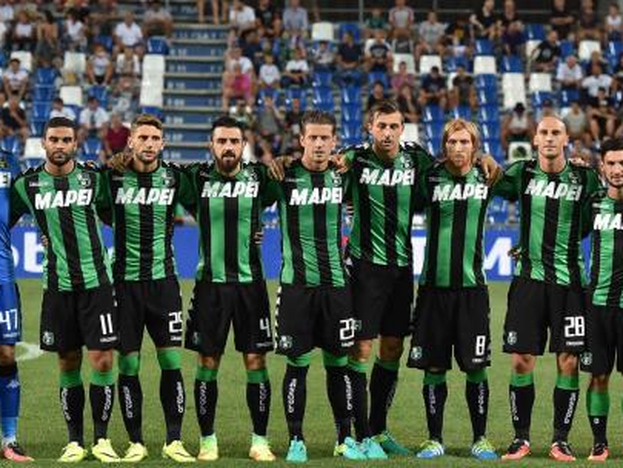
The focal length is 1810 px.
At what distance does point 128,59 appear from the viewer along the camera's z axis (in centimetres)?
3166

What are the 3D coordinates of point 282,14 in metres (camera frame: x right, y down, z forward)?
(-0.54, -4.07, 33.63)

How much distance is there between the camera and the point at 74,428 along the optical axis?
11101 mm

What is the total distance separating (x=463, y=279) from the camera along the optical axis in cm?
1133

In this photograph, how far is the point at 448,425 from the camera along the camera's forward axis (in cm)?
1284

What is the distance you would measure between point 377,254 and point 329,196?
50 cm

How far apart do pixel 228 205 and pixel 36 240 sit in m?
15.5

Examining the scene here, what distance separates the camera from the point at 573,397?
11.2 metres

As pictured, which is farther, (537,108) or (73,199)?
(537,108)

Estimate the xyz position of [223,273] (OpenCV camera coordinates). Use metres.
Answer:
(-0.54, 0.24, 11.09)

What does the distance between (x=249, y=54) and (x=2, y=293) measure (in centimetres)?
2119

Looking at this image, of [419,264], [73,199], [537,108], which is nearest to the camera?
[73,199]

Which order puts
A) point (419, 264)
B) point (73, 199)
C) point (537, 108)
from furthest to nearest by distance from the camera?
point (537, 108) → point (419, 264) → point (73, 199)

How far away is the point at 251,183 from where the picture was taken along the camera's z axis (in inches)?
442

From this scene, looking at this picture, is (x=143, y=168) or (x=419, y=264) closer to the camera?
(x=143, y=168)

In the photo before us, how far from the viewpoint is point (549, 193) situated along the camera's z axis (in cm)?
1131

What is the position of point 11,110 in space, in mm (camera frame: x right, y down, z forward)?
(-4960, -2050, 30166)

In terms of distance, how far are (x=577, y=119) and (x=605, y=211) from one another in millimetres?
18508

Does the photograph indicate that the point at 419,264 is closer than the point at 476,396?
No

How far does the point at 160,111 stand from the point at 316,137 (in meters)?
20.6

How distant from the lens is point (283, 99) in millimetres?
31082

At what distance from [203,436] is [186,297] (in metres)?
11.9

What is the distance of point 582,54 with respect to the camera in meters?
32.6
